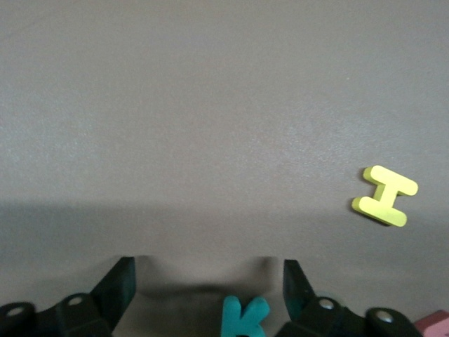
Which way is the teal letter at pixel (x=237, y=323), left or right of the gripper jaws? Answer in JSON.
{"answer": "right"}
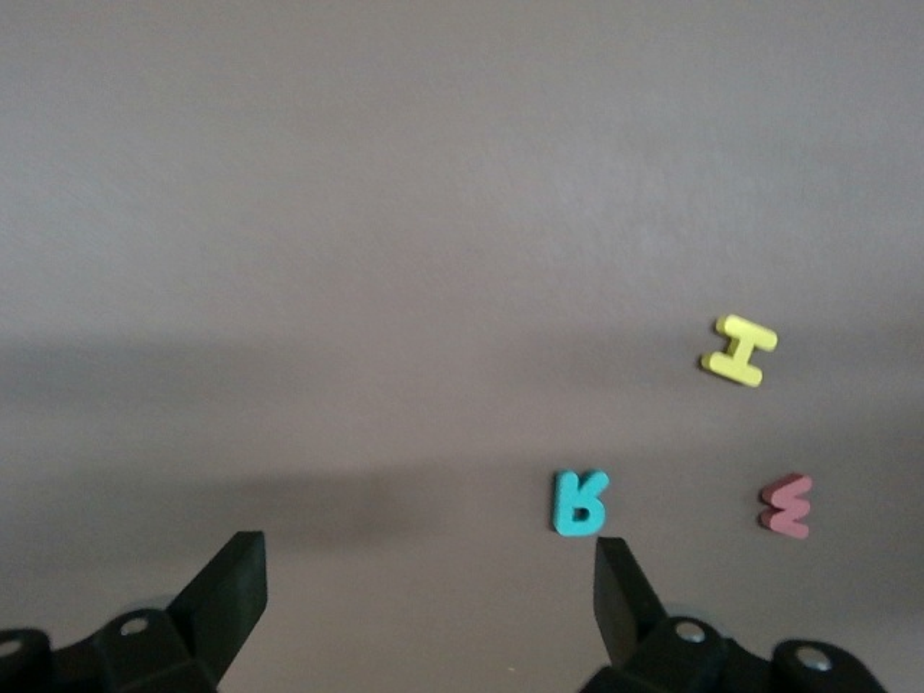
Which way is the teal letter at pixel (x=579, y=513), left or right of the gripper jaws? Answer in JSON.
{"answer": "right"}
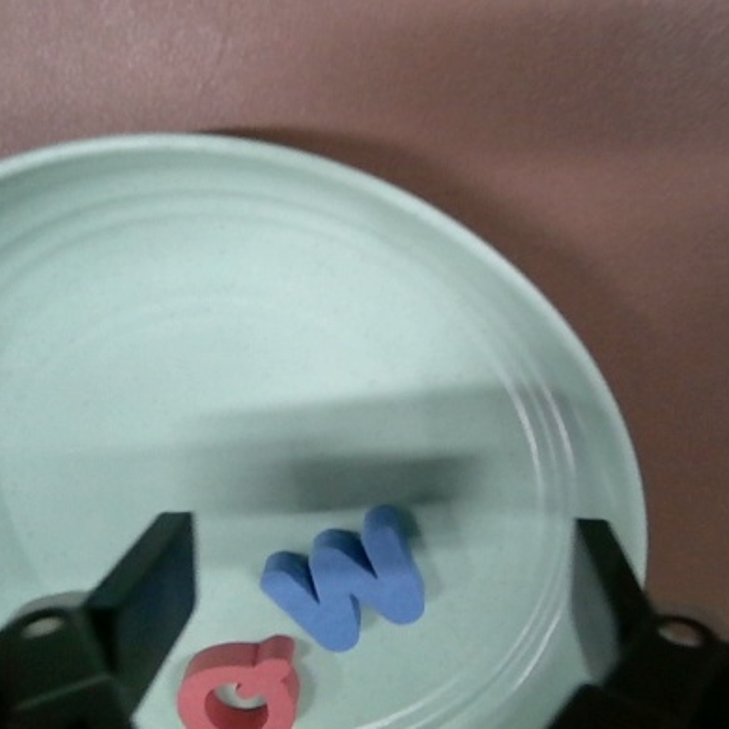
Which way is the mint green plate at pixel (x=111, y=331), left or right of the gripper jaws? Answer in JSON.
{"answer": "left"}
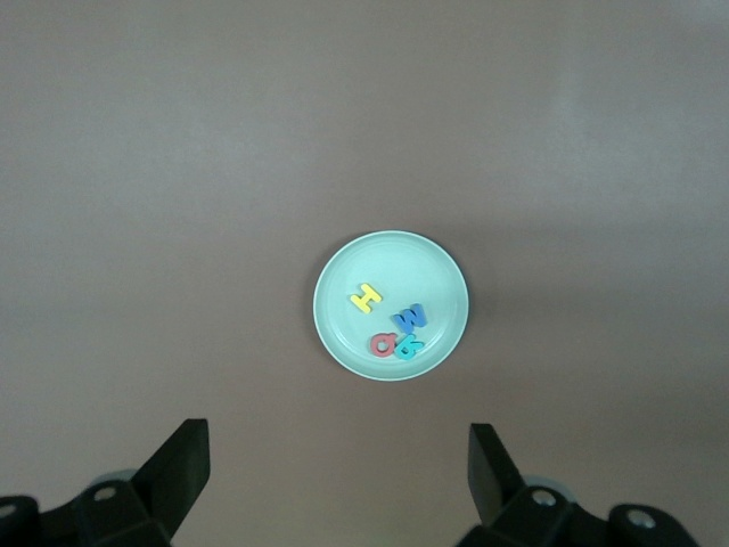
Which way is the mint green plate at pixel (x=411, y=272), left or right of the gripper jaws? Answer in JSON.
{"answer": "right"}
